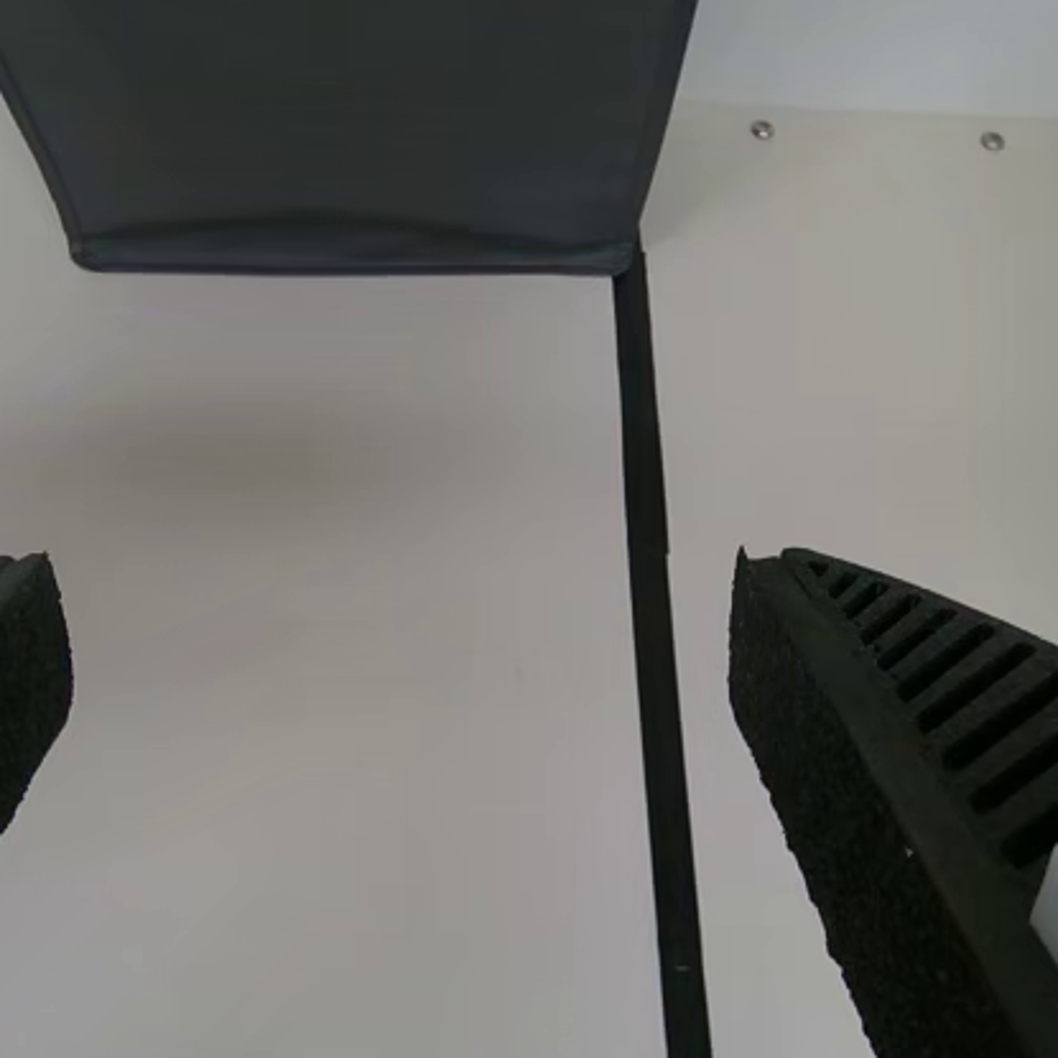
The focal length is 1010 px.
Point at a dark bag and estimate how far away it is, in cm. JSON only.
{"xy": [246, 85], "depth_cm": 41.4}
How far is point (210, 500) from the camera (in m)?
0.473
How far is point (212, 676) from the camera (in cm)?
43.7
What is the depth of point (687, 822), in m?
0.421
